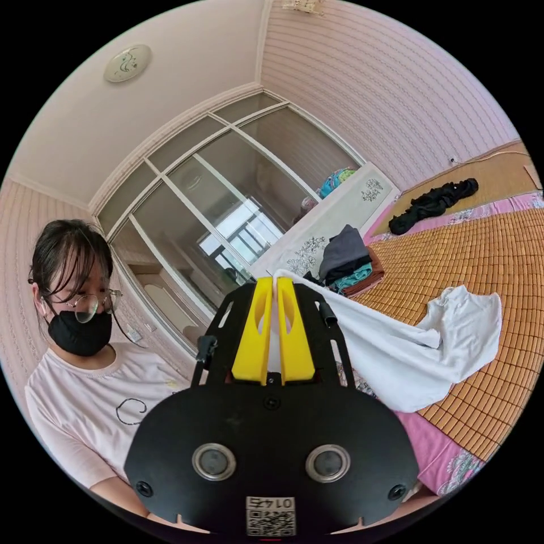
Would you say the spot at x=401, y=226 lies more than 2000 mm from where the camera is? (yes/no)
no
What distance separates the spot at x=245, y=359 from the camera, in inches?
2.5 in
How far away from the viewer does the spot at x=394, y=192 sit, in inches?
47.3 in
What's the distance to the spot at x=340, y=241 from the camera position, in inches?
29.0 in
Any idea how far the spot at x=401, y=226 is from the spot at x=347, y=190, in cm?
64.8 cm
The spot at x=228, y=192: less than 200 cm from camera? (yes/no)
yes
